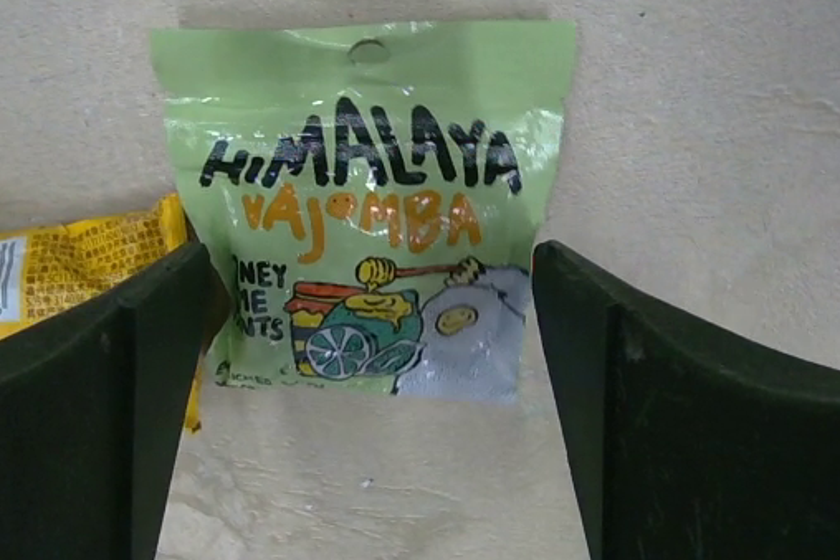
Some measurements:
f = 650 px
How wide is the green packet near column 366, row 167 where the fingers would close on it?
Approximately 3 in
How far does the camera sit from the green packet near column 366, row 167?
Approximately 6 in
